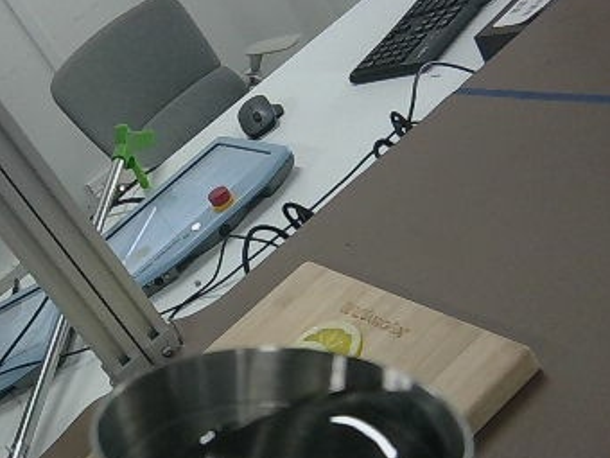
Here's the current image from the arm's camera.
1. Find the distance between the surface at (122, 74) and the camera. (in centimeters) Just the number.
204.2
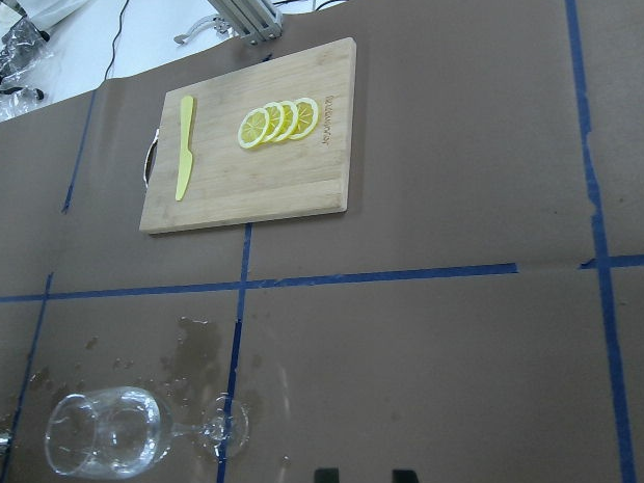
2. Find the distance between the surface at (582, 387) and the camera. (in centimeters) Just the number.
40.3
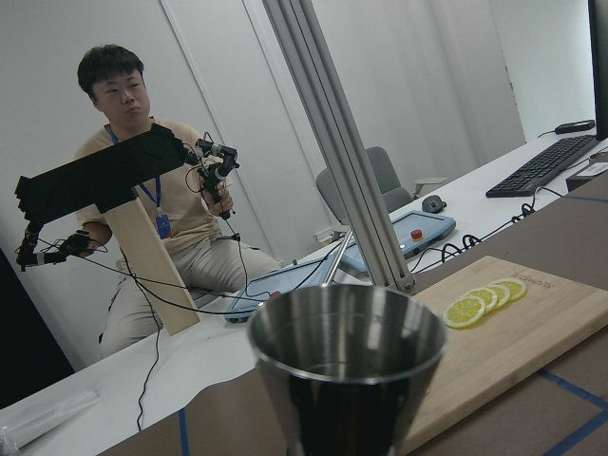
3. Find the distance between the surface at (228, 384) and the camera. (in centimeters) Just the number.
69.4
